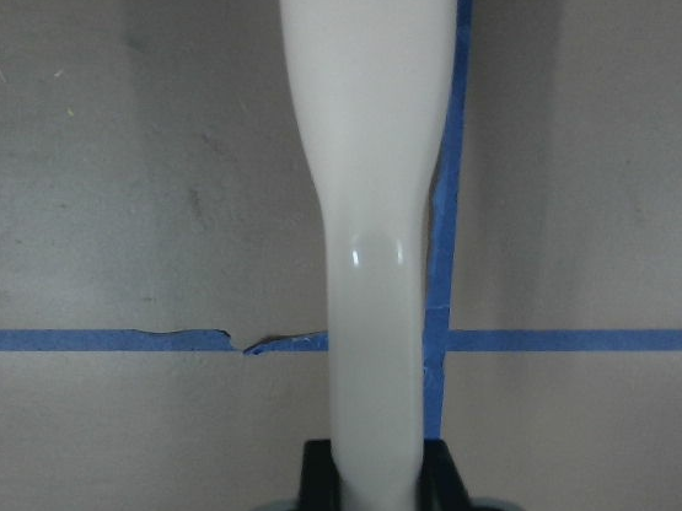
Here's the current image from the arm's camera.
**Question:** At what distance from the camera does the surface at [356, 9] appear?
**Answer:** About 5.0 inches.

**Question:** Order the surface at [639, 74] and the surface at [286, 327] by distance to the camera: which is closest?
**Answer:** The surface at [639, 74].

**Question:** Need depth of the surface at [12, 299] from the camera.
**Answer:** About 8.9 inches.

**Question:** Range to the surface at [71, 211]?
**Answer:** About 8.4 inches.

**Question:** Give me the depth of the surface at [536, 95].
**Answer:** About 7.8 inches.

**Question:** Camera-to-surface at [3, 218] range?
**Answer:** About 8.4 inches.

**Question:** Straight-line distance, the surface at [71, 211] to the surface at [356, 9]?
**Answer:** About 5.6 inches.

